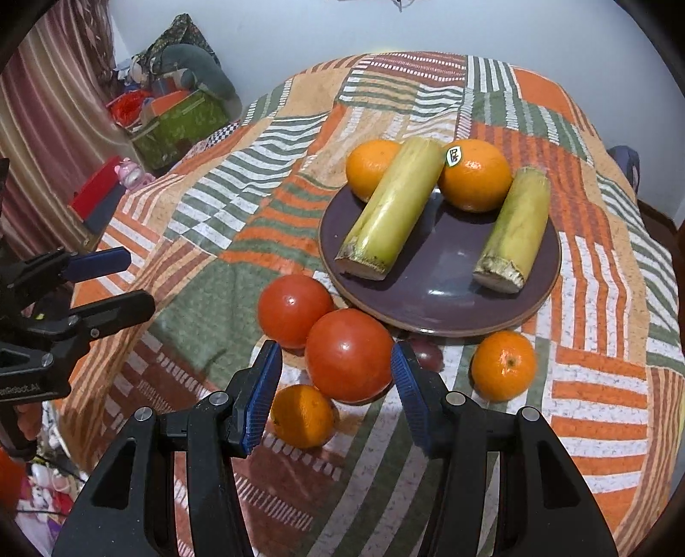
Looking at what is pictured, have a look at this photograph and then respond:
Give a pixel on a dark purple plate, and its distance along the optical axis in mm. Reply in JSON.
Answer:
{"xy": [445, 296], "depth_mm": 161}

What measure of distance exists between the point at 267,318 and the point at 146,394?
0.129m

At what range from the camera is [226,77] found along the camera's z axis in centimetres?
102.2

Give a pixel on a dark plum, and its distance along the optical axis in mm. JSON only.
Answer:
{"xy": [426, 354], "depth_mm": 134}

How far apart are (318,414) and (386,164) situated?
0.178 meters

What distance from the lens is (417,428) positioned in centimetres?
7.3

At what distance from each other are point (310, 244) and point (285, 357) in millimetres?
93

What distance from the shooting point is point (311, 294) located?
150mm

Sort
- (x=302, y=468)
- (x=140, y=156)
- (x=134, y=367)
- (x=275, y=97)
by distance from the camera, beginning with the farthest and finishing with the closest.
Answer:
1. (x=140, y=156)
2. (x=275, y=97)
3. (x=134, y=367)
4. (x=302, y=468)

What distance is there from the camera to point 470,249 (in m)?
0.177

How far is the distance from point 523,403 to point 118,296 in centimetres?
22.4

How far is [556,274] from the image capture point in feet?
0.424

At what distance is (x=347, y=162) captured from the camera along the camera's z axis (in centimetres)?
20.9

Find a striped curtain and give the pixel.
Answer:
(39, 129)

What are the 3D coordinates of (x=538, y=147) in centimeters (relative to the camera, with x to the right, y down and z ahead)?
(25.7, -17.2, 22.6)

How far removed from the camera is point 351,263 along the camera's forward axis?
0.157 meters

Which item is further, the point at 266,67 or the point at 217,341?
the point at 266,67

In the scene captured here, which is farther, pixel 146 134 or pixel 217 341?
pixel 146 134

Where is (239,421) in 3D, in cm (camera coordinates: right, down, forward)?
(-2.8, 4.0, 6.7)

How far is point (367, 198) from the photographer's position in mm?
208
